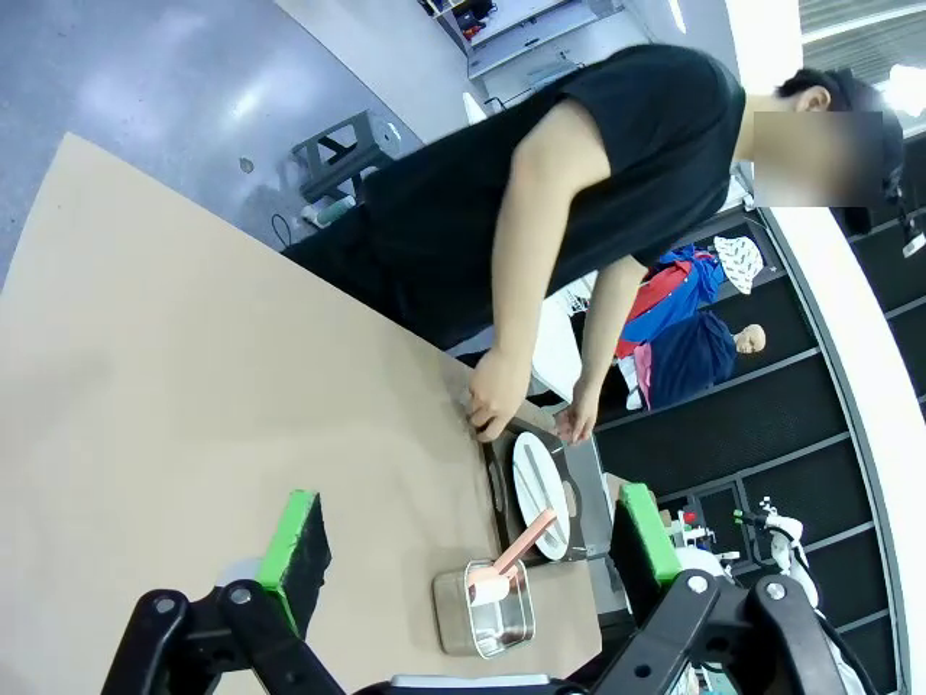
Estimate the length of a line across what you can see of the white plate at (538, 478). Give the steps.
Physical size ≈ 25.3 cm
Edges: (525, 433), (557, 559)
Apparent size = √((557 - 525)² + (559 - 433)²) = 130 px
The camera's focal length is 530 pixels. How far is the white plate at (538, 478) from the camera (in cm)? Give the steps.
Distance from the camera = focal length × physical size / apparent size = 530 × 25.3 / 130 = 103.1 cm
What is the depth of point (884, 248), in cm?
357.3
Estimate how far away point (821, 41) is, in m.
2.85
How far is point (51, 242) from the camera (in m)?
0.32
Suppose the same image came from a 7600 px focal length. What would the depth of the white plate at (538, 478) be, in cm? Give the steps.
Distance from the camera = focal length × physical size / apparent size = 7600 × 25.3 / 130 = 1479.1 cm
